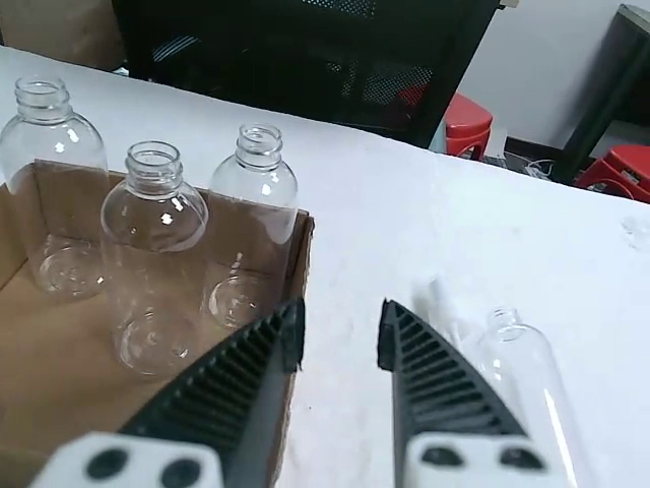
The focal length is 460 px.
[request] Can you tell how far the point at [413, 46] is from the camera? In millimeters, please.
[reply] 550 mm.
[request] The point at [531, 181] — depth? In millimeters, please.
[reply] 472 mm.
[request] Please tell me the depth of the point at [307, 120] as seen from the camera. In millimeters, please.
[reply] 471 mm.
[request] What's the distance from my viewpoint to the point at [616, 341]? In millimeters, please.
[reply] 329 mm.
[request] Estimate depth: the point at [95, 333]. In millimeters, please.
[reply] 234 mm.
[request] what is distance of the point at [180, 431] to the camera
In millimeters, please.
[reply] 85 mm.
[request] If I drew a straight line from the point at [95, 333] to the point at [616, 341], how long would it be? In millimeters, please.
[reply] 338 mm.
